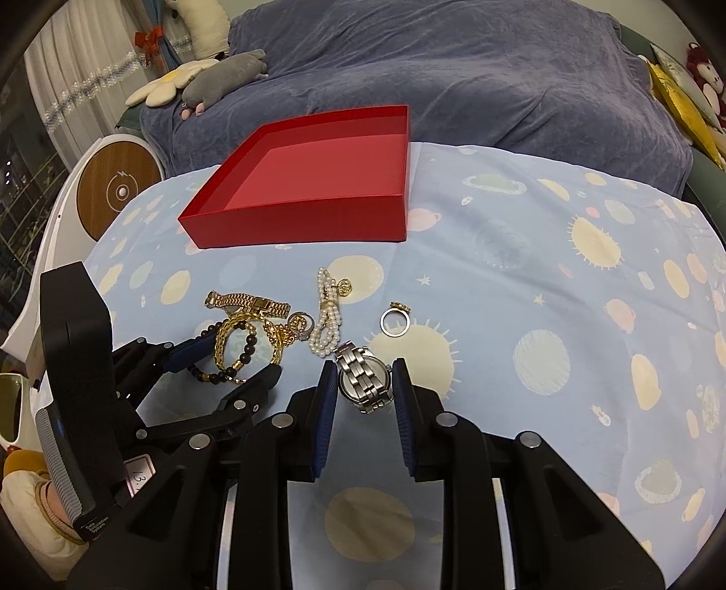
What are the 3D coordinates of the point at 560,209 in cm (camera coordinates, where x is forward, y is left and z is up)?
(23.5, -21.1, 9.1)

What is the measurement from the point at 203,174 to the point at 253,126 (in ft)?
1.67

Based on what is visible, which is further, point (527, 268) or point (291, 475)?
point (527, 268)

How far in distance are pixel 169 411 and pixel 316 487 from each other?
0.14m

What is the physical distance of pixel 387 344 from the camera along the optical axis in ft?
0.62

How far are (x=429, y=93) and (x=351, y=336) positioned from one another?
2.437 feet

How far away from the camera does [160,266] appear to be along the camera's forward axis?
288 mm

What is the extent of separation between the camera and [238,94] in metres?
0.82

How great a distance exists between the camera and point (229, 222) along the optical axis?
0.24 metres

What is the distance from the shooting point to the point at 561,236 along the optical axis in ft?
0.71

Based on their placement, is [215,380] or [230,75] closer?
[215,380]

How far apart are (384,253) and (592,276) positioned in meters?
0.19

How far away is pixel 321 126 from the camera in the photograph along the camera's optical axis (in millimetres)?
374

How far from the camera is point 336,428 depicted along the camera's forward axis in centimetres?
16.0

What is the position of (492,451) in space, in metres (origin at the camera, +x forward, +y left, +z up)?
(0.065, -0.037, -0.045)

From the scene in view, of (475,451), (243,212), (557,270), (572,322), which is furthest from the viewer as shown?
(243,212)

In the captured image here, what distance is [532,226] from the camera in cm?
22.4
